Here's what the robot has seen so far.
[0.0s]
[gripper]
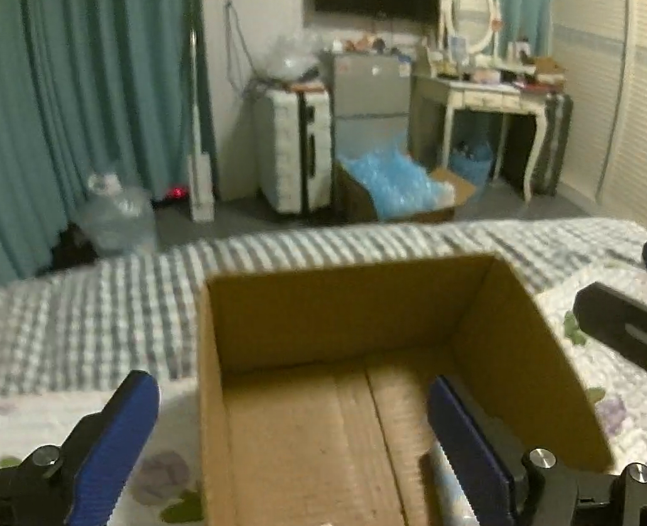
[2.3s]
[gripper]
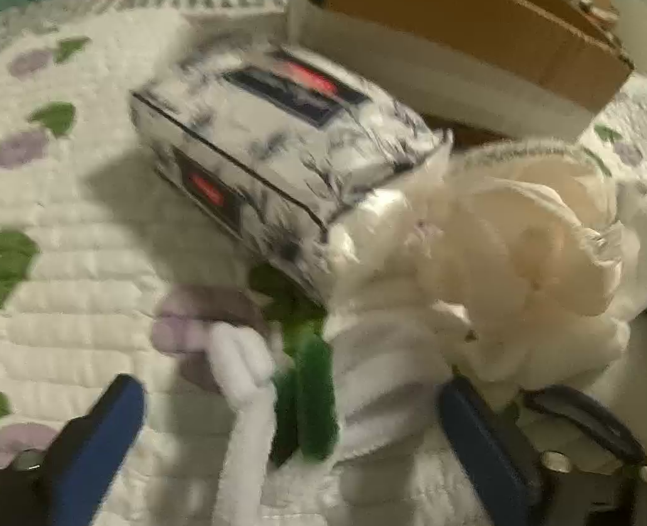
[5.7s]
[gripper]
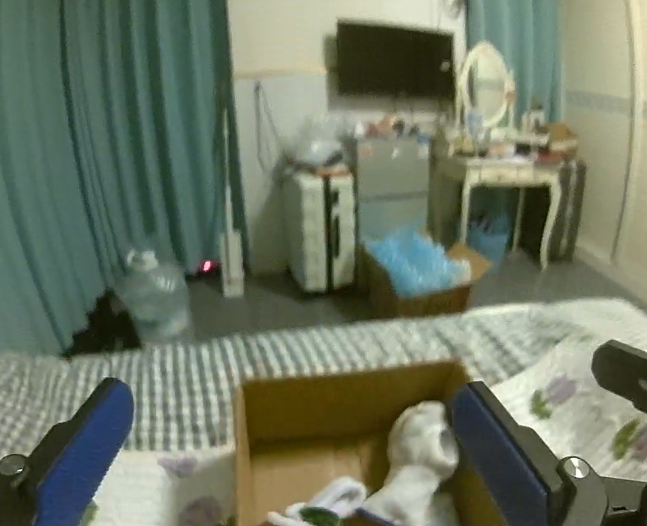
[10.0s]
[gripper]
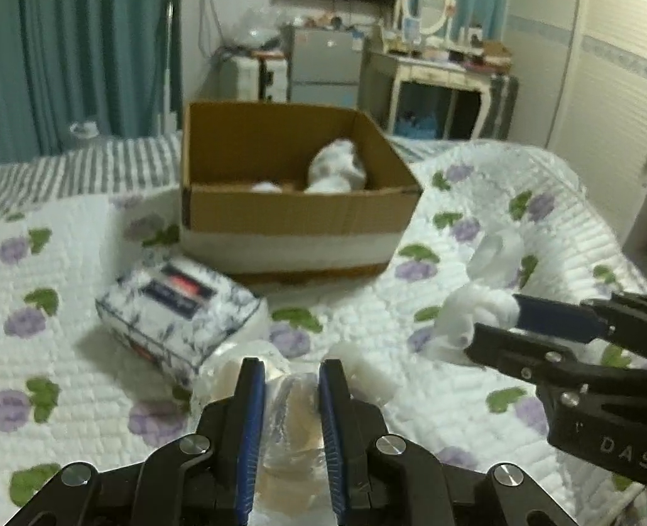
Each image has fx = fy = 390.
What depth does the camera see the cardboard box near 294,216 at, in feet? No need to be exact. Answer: 1 ft
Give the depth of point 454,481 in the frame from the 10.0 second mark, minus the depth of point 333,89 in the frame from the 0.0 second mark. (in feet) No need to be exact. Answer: -5 ft
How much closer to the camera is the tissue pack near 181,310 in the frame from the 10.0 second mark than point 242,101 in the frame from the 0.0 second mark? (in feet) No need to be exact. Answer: 5 ft
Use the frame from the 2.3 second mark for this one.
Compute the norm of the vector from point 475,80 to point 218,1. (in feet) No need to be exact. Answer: 1 ft
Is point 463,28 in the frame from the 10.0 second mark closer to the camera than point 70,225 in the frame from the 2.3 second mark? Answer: No
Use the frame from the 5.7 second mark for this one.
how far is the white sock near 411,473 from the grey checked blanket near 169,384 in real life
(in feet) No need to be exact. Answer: 1 ft
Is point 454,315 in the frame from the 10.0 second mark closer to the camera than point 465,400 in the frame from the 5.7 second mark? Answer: No
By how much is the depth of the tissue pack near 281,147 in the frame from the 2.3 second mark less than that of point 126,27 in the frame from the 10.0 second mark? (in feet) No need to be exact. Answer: 5 ft
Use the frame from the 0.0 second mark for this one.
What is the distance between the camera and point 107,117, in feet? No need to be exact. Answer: 6 ft
